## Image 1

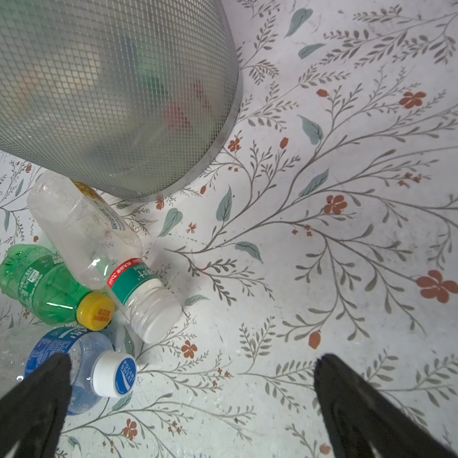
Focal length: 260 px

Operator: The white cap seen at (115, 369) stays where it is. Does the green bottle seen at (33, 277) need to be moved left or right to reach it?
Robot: right
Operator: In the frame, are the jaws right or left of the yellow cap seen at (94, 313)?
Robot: right
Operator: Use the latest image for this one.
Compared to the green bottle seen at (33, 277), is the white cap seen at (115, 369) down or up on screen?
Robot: down
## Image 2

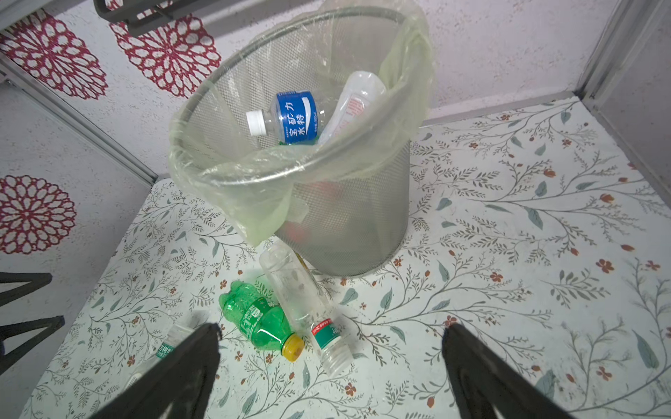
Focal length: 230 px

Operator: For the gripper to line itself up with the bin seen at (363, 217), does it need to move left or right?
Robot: right
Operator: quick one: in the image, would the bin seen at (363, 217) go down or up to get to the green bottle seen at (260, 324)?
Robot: down
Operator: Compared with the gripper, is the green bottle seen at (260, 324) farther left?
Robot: yes
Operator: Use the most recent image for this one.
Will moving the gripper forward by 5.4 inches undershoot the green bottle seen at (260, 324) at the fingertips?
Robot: yes
